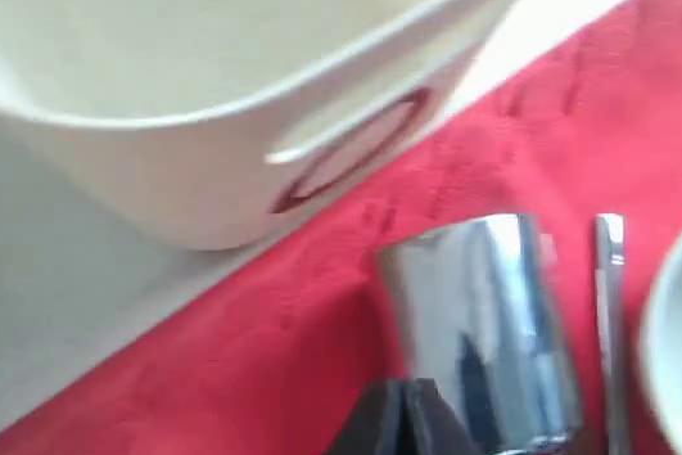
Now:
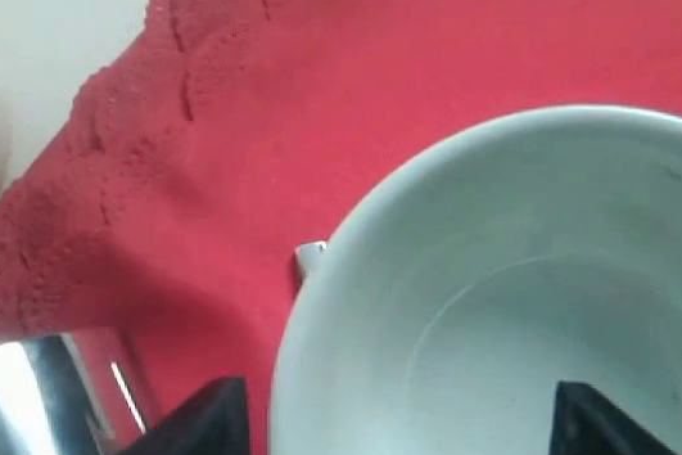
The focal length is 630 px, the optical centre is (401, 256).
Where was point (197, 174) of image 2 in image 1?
[560, 151]
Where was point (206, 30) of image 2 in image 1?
[588, 62]
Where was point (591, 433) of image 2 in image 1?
on the gripper
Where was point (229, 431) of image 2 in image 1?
on the gripper
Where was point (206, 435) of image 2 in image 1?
on the gripper
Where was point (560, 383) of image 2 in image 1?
on the gripper
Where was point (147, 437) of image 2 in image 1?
on the gripper
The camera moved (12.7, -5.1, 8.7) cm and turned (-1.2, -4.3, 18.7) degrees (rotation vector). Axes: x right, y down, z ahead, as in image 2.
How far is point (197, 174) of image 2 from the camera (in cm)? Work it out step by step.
In image 1: (560, 151)
Lens distortion: small
Without the rotation = (560, 151) rotated by (1.2, 4.3, -18.7) degrees = (566, 81)
Parallax in x = 566 − 197 = 369 px
Pixels from centre = 566 − 401 = 165 px
Depth = (focal length × move right − pixels from centre × move ahead) ÷ parallax = (630 × 12.7 − 165 × 8.7) ÷ 369 = (8001 − 1435.5) ÷ 369 = 6565.5 ÷ 369 = 17.8 cm
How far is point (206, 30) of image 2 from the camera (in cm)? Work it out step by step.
In image 1: (588, 62)
Lens distortion: small
Without the rotation = (588, 62) rotated by (1.2, 4.3, -18.7) degrees = (564, -16)
Parallax in x = 564 − 206 = 358 px
Pixels from centre = 564 − 401 = 163 px
Depth = (focal length × move right − pixels from centre × move ahead) ÷ parallax = (630 × 12.7 − 163 × 8.7) ÷ 358 = (8001 − 1418.1) ÷ 358 = 6582.9 ÷ 358 = 18.4 cm
